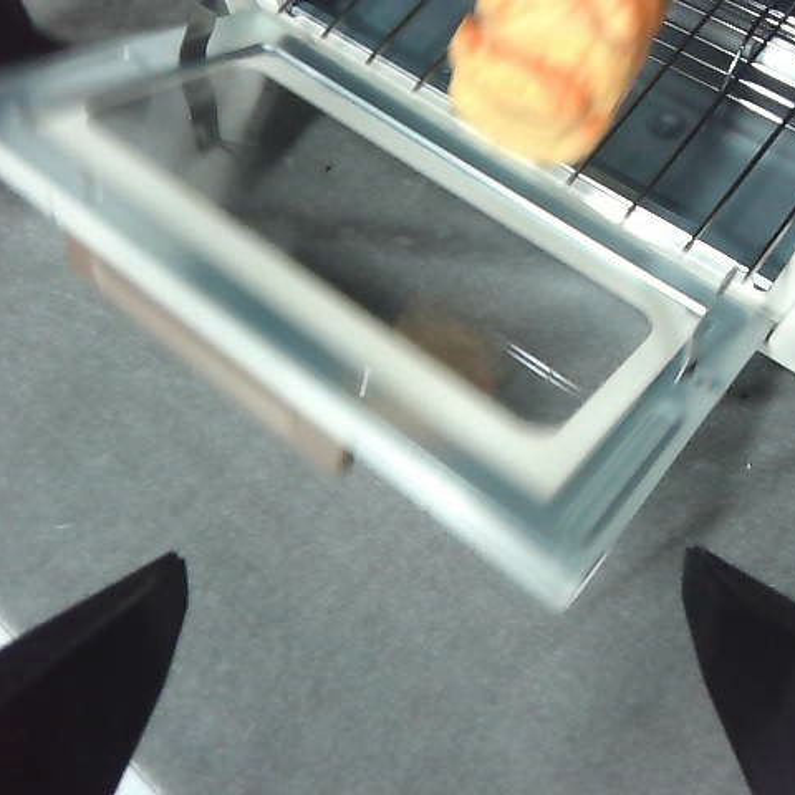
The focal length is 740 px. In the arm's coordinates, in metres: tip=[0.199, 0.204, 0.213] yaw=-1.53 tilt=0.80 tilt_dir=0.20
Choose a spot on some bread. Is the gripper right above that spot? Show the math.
Bread: pixel (552, 70)
Where the gripper would land: (509, 662)
Gap right in the picture: about 0.027 m
Gap up in the picture: about 0.173 m
Picture right, in the arm's axes = (cos(yaw), sin(yaw)) = (cos(-1.53), sin(-1.53)) = (0.041, -0.999)
Picture up, in the arm's axes = (-sin(yaw), cos(yaw)) = (0.999, 0.041)
Move = gap right * picture right + gap up * picture up = 0.027 * (0.041, -0.999) + 0.173 * (0.999, 0.041) = (0.174, -0.020) m
Goal = tip + move = (0.199, 0.204) + (0.174, -0.020) = (0.373, 0.184) m
Distance to move = sqrt(0.174^2 + (-0.020)^2) = 0.175 m
Lined up (within 0.02 m)? 0.175 >= 0.02, so no
